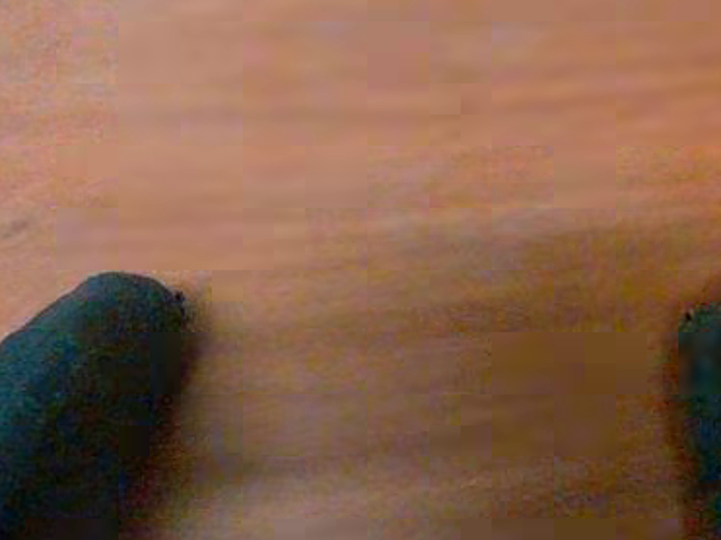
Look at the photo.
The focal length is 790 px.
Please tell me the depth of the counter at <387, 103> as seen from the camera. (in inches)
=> 5.0
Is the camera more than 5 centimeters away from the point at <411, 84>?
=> Yes.
